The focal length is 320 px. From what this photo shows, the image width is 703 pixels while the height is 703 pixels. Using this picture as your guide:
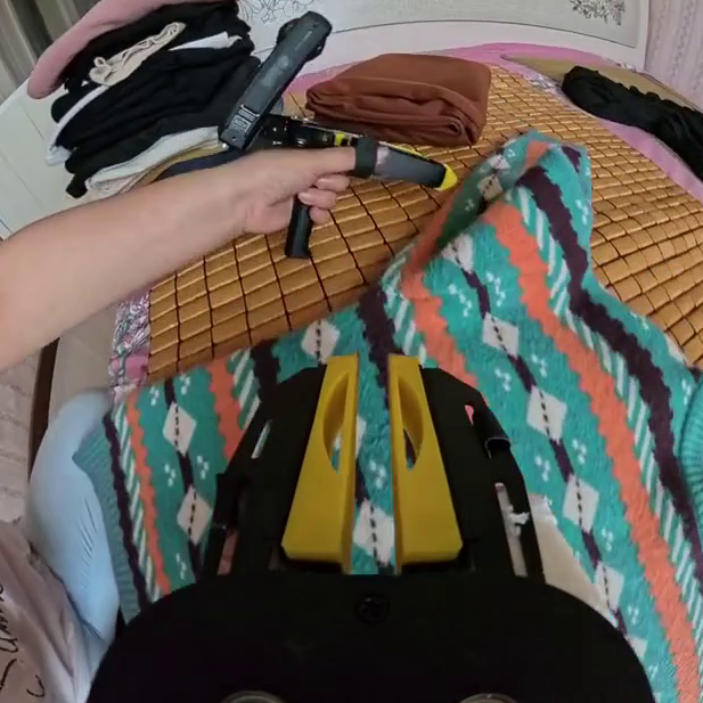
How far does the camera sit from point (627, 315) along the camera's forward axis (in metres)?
0.222

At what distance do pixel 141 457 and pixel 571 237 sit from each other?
0.427m

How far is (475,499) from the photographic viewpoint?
64 mm

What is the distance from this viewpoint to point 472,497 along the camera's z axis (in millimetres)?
65

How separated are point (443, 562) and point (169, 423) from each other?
25.0 cm

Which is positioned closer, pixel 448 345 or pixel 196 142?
pixel 448 345

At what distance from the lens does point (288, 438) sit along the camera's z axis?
0.276ft

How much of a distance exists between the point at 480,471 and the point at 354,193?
37.8cm

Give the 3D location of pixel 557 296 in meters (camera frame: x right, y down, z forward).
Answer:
(0.184, -0.050, 0.247)

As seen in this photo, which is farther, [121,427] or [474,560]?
[121,427]

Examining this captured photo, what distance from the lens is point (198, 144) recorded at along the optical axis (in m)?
0.400

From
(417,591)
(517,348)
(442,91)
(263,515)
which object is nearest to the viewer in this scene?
(417,591)

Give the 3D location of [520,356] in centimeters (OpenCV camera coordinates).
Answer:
(13.5, 0.3, 23.4)

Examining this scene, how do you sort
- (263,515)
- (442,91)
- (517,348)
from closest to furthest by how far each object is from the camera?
(263,515) < (517,348) < (442,91)

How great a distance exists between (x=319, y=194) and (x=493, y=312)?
0.186 metres

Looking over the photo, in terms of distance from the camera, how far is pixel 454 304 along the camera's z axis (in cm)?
24.1

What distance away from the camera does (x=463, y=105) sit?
0.335 m

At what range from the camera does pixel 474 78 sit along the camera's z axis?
40.0 centimetres

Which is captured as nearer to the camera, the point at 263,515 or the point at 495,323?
the point at 263,515

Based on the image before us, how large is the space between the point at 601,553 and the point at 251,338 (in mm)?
342

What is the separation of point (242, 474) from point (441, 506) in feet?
0.159

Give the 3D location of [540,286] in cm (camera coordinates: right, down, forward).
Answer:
(16.3, -5.7, 24.4)

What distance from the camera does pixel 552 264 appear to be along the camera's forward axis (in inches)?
9.46
